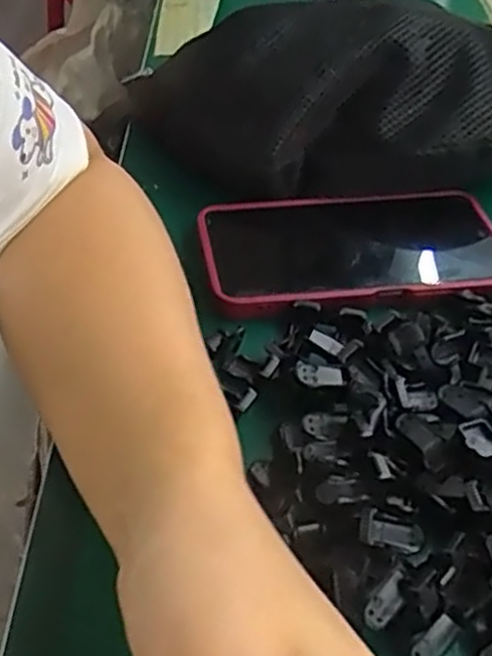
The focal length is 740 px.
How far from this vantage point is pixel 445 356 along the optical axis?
0.35m

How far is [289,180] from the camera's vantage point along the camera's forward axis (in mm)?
429

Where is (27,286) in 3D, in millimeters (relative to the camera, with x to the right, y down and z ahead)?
(-96, -18, 318)

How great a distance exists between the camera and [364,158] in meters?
0.42

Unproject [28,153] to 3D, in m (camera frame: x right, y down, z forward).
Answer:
(-0.090, -0.073, 0.296)

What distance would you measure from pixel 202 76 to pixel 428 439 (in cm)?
25.8

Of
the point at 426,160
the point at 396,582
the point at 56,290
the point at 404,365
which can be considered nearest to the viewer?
the point at 396,582

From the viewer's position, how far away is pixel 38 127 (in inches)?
11.82

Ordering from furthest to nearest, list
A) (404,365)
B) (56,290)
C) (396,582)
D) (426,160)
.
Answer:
(426,160) → (404,365) → (56,290) → (396,582)

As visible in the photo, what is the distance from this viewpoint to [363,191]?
44.0 cm

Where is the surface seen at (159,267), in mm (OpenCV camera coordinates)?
(-37, -26, 312)

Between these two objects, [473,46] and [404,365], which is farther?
[473,46]

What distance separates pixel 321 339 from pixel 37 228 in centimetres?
14.4

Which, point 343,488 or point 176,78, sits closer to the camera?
point 343,488

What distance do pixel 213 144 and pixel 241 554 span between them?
286 mm

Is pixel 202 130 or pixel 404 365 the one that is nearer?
pixel 404 365

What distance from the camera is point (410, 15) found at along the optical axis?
440mm

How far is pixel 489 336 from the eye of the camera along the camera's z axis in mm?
350

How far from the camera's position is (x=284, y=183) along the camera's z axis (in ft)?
1.40

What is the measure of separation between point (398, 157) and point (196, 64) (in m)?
0.14

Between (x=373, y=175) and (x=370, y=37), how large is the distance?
8.3cm

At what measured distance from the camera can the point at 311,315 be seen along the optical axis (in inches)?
15.03
